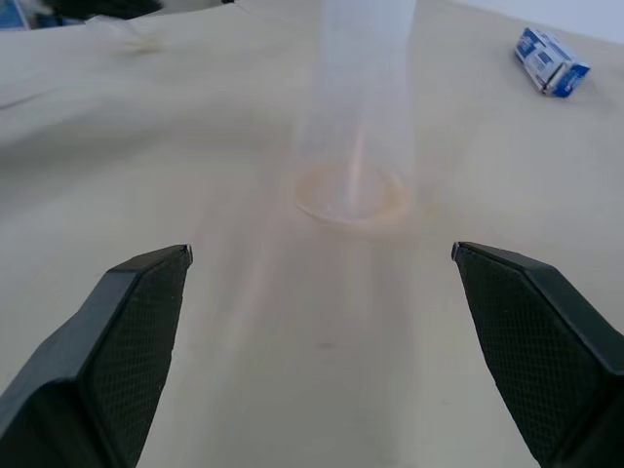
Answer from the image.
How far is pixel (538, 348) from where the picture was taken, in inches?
3 in

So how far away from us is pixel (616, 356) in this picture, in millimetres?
56 mm

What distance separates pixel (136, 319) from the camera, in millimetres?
68 mm

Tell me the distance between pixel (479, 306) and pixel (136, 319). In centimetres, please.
7 cm

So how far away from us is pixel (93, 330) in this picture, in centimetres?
6 cm

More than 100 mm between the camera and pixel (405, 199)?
Yes

